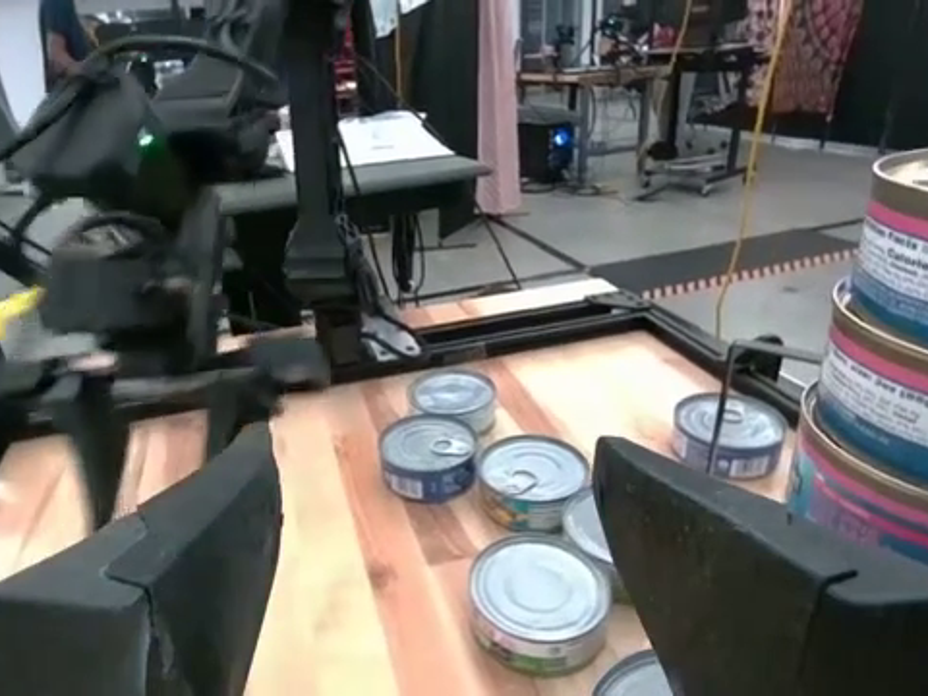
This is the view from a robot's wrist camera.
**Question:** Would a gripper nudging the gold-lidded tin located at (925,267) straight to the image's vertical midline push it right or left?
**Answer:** left

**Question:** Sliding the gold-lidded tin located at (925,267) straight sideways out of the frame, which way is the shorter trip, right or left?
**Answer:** right

